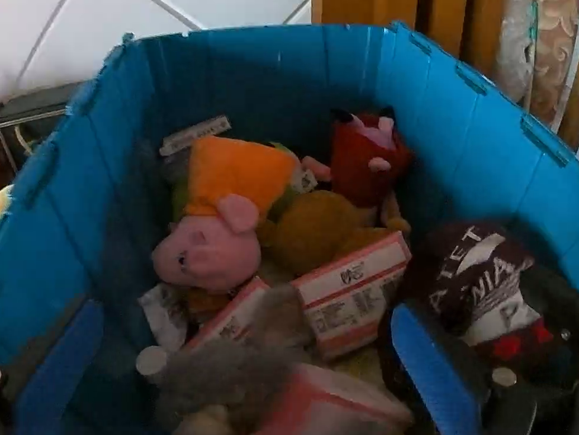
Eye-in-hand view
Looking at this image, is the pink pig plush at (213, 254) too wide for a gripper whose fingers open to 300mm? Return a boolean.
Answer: False
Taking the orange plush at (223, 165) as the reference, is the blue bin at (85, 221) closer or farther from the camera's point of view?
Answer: closer
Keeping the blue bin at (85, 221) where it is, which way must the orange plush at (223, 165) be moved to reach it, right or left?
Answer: left
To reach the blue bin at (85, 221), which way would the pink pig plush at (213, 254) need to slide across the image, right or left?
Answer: left
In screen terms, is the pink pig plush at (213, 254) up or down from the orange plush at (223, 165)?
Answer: down
